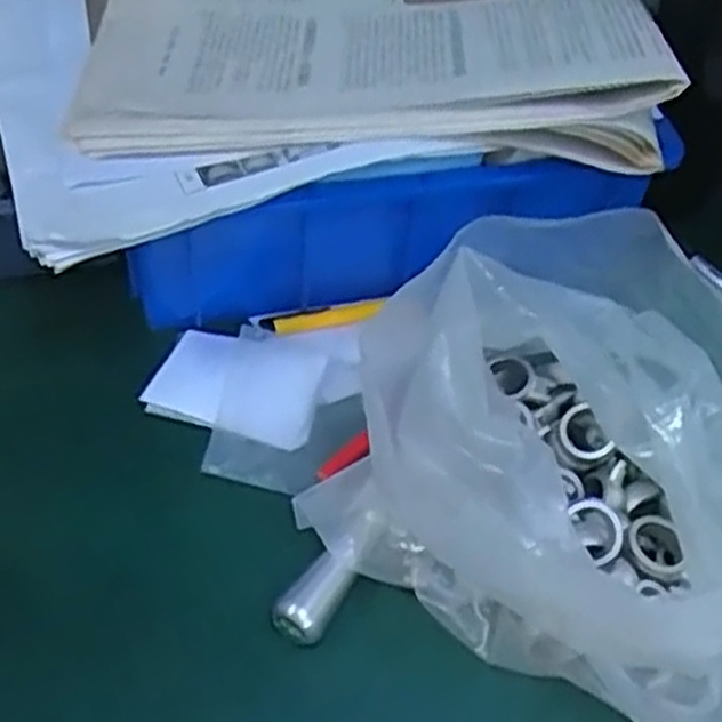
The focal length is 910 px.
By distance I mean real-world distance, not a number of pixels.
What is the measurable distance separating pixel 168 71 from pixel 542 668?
31.9 centimetres

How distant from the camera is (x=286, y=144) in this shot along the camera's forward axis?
40.2 centimetres

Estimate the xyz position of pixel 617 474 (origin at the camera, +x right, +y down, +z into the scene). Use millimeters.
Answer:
(108, 48, 382)

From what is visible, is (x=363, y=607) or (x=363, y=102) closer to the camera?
(x=363, y=607)

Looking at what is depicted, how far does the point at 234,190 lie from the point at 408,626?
19.5 cm

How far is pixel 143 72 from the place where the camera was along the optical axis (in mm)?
439

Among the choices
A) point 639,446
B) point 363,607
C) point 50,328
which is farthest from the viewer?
point 50,328

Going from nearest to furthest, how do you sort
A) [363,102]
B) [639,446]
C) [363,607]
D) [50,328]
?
1. [639,446]
2. [363,607]
3. [363,102]
4. [50,328]

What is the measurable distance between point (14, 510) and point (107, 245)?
0.126 m

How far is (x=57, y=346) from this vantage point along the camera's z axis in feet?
1.475

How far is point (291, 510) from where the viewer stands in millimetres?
389

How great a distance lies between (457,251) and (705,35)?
200 mm

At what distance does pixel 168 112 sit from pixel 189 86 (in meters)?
0.022

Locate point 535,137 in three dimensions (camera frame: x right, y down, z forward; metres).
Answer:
(0.080, -0.102, 0.412)

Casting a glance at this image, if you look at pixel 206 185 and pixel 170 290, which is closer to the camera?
pixel 206 185

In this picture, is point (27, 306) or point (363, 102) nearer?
point (363, 102)

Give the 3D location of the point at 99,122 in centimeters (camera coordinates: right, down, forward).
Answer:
(-11.9, -10.9, 41.5)

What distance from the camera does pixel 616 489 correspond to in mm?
382

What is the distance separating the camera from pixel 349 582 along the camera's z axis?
0.372 meters

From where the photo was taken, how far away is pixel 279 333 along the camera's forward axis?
17.91 inches

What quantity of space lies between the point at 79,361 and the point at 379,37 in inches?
8.63

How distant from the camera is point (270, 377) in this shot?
17.28 inches

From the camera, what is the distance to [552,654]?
0.350m
